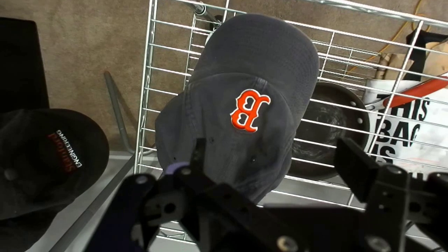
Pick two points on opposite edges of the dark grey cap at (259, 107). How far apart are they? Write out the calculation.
Actual size ~ 15.0 cm
Endpoints: (189, 82), (299, 122)
Size in the image = sqrt((299 - 189)**2 + (122 - 82)**2) = 117 px
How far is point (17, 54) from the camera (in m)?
1.175
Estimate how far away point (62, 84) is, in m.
1.349
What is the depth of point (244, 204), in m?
0.089
